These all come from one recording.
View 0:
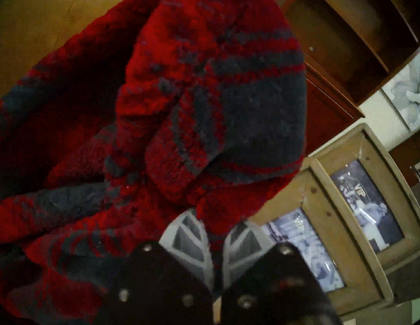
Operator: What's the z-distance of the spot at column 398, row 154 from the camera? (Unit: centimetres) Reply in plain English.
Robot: It's about 170.3 cm away.
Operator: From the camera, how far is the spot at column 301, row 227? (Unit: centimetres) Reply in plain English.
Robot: I'd say 31.6 cm.
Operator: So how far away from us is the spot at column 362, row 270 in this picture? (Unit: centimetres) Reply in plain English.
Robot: Roughly 25.1 cm from the viewpoint.
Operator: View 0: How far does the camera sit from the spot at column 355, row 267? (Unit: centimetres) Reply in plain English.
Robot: It's about 25.8 cm away.
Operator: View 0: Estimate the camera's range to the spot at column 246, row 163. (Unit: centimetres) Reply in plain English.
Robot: 9.5 cm or so.
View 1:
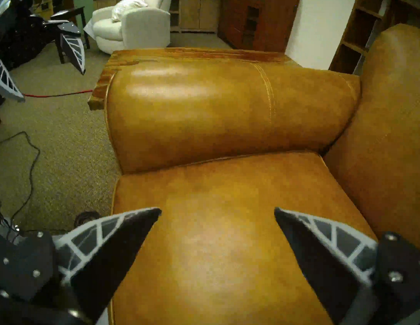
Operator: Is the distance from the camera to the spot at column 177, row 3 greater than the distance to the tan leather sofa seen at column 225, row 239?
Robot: yes
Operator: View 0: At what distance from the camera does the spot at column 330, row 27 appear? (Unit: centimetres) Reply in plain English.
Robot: I'd say 104.3 cm.
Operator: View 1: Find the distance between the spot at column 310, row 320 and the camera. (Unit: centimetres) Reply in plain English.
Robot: 21.9 cm.
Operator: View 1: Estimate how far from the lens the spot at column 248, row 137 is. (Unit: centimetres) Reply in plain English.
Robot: 42.6 cm, roughly.
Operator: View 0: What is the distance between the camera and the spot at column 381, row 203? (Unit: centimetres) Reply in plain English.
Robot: I'd estimate 38.9 cm.
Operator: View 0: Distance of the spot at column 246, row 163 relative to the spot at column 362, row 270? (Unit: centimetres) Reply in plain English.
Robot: Straight line: 32.8 cm.
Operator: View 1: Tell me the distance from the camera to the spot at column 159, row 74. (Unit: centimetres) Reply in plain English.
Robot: Depth: 38.2 cm.
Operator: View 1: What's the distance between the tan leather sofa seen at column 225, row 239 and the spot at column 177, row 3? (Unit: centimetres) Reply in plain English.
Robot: Just about 392.7 cm.
